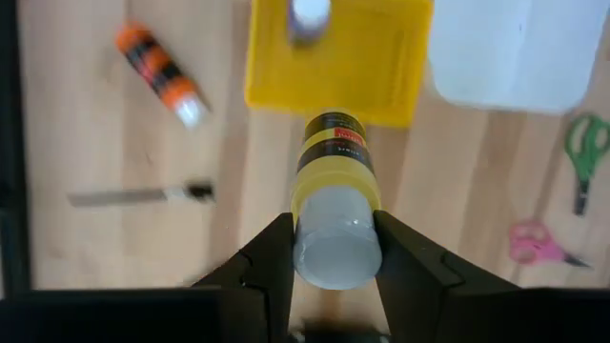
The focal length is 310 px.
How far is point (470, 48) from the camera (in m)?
0.327
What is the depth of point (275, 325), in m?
0.069
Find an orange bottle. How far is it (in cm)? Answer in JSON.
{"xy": [149, 58], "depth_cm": 27.8}
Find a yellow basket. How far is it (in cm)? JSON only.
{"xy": [355, 72], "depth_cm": 32.4}
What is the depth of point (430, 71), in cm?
32.9
